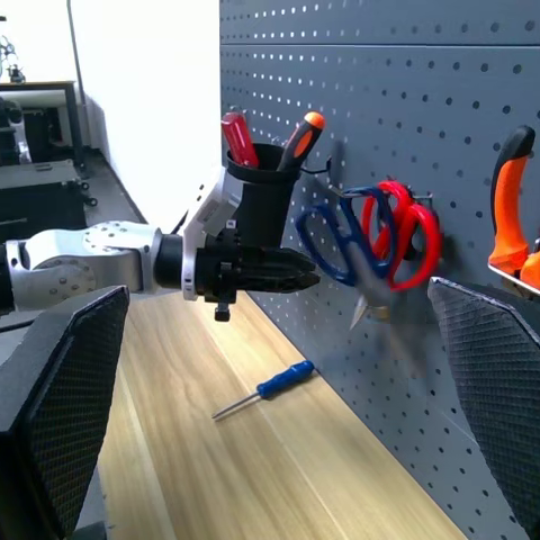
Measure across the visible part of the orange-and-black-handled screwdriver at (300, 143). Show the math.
Physical size ~ 6.4 cm
Edges: (284, 170), (319, 114)
Size in pixels = sqrt((319 - 284)**2 + (170 - 114)**2) = 66 px
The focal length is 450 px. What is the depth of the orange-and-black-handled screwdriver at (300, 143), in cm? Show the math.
Distance from the camera = focal length * physical size / size in pixels = 450 * 6.4 / 66 = 43.6 cm
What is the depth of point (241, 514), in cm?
40.8
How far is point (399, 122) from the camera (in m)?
0.37
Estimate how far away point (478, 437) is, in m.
0.09
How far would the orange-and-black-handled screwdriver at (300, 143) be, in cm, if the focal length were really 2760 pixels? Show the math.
Distance from the camera = focal length * physical size / size in pixels = 2760 * 6.4 / 66 = 267.6 cm
